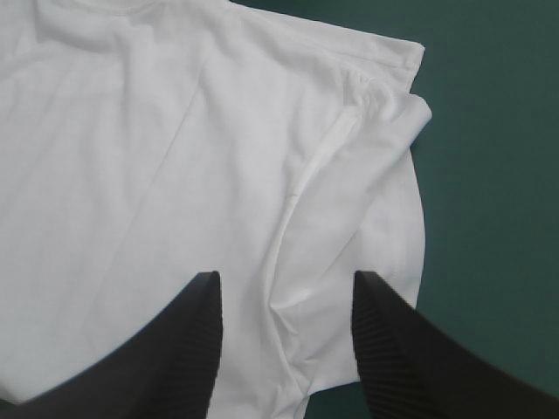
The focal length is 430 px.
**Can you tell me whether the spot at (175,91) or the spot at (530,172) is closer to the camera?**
the spot at (530,172)

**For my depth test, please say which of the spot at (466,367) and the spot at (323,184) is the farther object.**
the spot at (323,184)

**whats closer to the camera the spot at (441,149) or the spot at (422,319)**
the spot at (422,319)

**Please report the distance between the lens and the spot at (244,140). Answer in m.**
0.32 m

